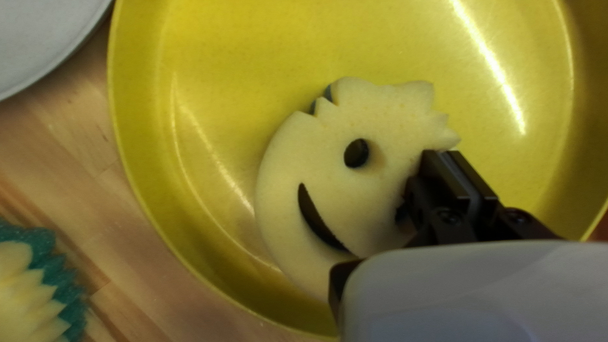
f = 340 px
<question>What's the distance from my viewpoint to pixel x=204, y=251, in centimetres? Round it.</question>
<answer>~18 cm</answer>
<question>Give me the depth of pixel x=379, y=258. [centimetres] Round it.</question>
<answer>~8 cm</answer>
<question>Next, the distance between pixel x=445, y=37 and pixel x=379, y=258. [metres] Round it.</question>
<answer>~0.14 m</answer>
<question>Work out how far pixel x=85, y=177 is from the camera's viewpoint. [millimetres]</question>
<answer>~182 mm</answer>
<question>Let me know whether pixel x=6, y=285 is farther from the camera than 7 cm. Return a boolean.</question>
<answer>true</answer>
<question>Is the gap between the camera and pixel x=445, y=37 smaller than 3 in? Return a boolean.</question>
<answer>false</answer>
